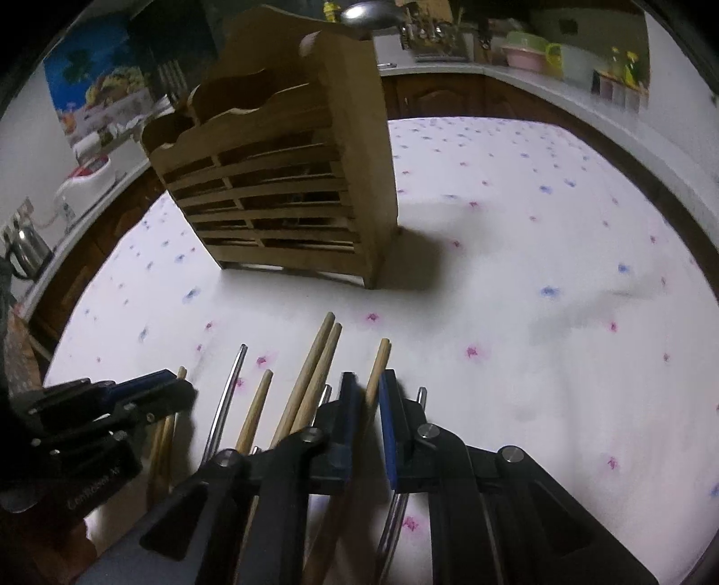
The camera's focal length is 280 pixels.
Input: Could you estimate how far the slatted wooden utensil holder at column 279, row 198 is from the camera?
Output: 13.3 centimetres
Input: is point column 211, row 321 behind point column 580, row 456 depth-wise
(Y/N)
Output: Y
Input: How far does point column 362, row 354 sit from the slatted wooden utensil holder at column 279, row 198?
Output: 9.3 centimetres
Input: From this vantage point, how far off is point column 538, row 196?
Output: 19.0 centimetres
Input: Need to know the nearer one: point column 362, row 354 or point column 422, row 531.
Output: point column 422, row 531
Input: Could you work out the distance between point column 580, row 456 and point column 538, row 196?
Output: 20.2 centimetres
